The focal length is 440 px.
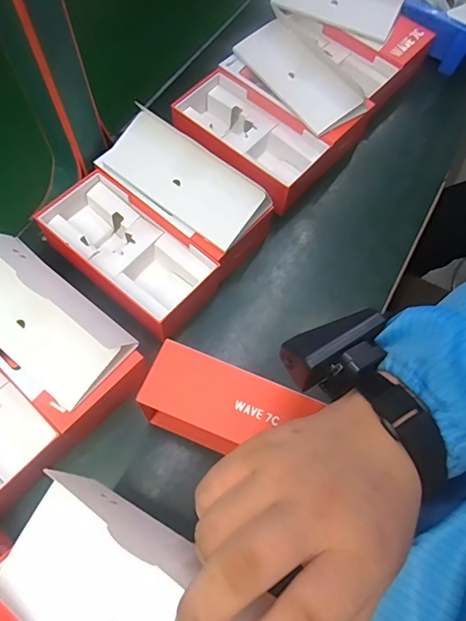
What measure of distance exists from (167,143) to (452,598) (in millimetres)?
435

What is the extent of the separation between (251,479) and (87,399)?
7.71 inches

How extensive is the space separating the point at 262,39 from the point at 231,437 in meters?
0.48

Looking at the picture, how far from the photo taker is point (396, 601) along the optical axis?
9.82 inches

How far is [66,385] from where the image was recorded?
0.36 metres

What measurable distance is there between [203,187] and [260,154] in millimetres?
167

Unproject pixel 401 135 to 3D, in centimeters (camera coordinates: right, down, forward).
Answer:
(23.1, -24.1, 60.1)

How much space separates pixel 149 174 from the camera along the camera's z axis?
455 mm

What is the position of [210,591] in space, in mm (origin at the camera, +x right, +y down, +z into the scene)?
(-9, 113, 176)

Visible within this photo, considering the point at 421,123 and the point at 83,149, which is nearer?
the point at 83,149

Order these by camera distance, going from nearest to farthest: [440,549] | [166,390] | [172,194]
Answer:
[440,549] → [166,390] → [172,194]

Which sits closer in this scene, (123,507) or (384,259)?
(123,507)

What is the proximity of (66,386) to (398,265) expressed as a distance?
0.39 metres

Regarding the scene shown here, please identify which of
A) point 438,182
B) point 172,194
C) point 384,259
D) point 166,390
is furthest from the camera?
point 438,182

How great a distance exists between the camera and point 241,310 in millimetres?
483

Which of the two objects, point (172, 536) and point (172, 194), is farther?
point (172, 194)

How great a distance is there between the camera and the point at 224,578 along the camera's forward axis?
0.17 meters

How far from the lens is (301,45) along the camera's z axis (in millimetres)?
536

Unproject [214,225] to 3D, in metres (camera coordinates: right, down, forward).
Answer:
(-0.019, -0.085, 0.440)

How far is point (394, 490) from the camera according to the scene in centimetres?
22.3

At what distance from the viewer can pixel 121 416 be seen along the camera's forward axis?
0.42m

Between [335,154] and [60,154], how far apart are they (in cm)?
33.1

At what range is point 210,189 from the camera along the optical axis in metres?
0.44
